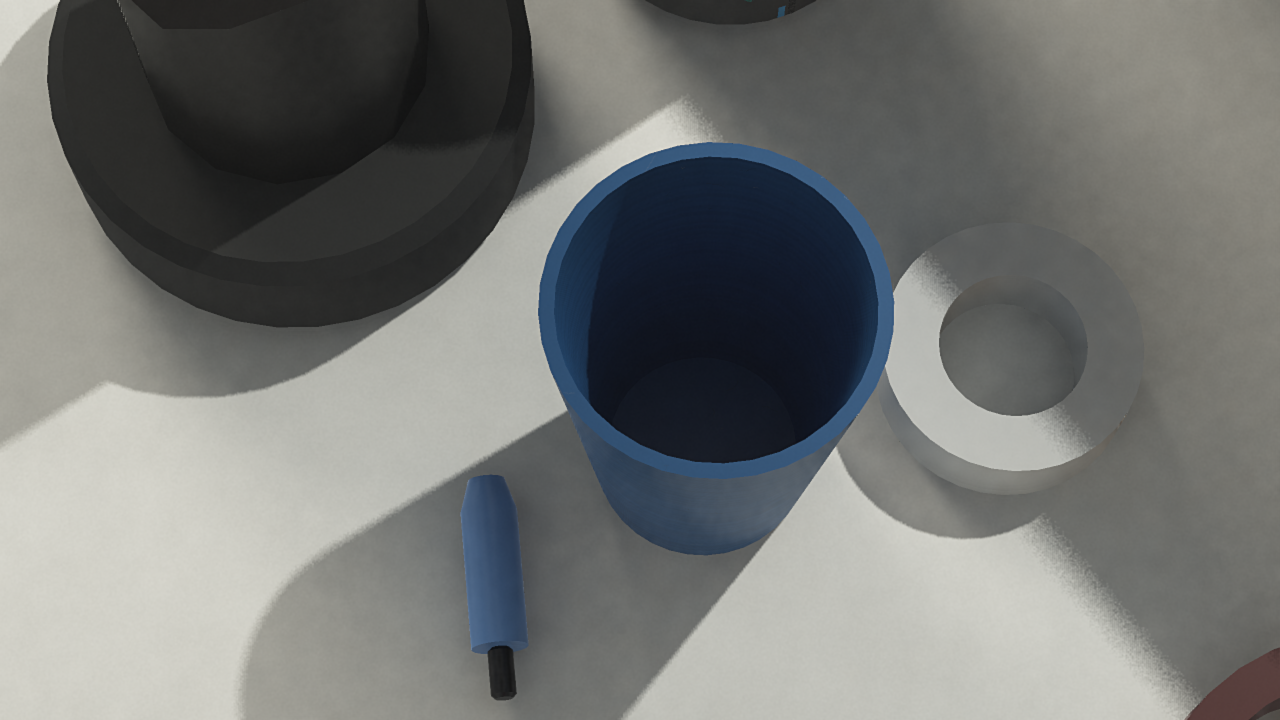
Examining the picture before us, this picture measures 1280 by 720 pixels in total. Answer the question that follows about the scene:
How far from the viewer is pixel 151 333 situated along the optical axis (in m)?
0.641

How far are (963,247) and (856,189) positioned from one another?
0.035m

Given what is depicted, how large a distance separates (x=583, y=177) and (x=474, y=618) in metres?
0.107

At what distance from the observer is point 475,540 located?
0.615m

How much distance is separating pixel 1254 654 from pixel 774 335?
12.4 cm

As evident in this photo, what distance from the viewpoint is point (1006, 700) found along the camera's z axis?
61.7 cm

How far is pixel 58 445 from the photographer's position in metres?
0.633

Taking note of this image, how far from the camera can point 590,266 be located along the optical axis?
22.24 inches

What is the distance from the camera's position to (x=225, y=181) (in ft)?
2.017

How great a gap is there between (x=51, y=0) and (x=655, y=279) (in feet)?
0.555

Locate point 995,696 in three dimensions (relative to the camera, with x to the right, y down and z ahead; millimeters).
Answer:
(76, 72, 617)

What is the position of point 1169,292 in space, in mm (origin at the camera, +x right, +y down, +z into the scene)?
(118, -15, 646)

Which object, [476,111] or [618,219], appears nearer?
[618,219]

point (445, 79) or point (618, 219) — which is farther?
point (445, 79)

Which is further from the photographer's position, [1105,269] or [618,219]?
[1105,269]

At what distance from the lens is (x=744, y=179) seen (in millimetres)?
558

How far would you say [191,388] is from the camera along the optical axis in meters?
0.637

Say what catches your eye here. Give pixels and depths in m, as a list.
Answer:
- cup (713, 337): 0.626 m
